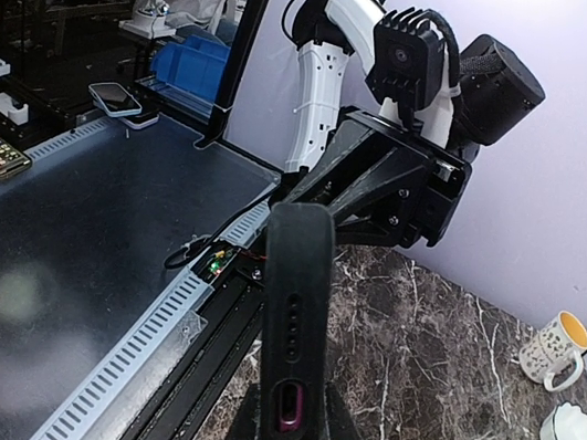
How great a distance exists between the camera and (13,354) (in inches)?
12.25

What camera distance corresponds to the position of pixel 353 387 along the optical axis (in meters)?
0.45

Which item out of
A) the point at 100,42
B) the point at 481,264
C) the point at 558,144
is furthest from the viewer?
the point at 100,42

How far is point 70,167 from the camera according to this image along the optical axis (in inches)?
21.90

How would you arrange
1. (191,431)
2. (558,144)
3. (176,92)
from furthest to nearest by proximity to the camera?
(176,92)
(558,144)
(191,431)

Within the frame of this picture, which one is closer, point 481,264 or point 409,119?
point 409,119

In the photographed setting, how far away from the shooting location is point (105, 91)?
0.72 metres

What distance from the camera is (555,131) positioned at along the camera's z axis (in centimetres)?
55.3

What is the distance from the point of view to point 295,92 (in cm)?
69.5

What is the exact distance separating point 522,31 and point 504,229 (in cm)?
37.8

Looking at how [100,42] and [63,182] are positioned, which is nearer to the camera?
[63,182]

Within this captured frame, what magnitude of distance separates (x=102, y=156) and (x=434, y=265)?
0.69m

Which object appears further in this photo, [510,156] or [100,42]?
[100,42]

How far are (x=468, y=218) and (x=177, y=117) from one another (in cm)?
65.4

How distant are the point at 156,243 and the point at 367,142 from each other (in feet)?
1.27

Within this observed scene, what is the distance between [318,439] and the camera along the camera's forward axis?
0.07 m

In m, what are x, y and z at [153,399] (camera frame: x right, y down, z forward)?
(-0.147, 0.190, 0.350)

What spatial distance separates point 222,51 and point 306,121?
520mm

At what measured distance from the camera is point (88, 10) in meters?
2.94

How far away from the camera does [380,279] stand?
2.098 feet

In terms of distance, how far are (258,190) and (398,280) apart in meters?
0.30

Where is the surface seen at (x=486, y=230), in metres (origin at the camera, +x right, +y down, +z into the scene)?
(0.386, 0.023, 0.691)

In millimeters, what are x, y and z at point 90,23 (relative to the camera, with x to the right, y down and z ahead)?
(-2116, -2020, 3176)
